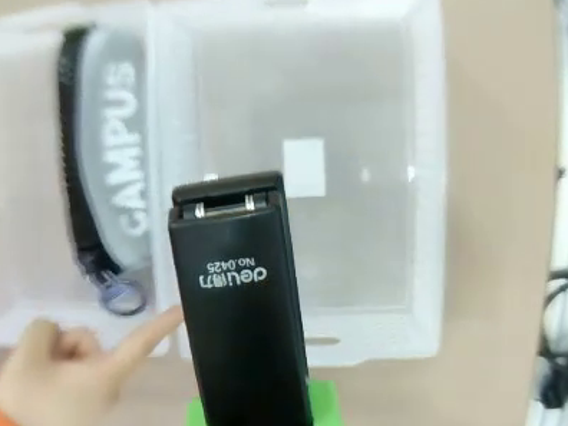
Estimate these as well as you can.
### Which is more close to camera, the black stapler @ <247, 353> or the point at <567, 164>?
I'd say the black stapler @ <247, 353>.

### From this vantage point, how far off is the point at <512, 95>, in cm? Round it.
Looks like 45 centimetres.

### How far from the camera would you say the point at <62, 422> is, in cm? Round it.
Maybe 29 centimetres.

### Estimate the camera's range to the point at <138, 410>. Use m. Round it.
0.48 metres or so.

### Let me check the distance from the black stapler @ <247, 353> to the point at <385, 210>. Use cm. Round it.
Just about 34 centimetres.

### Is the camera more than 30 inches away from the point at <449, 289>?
nope

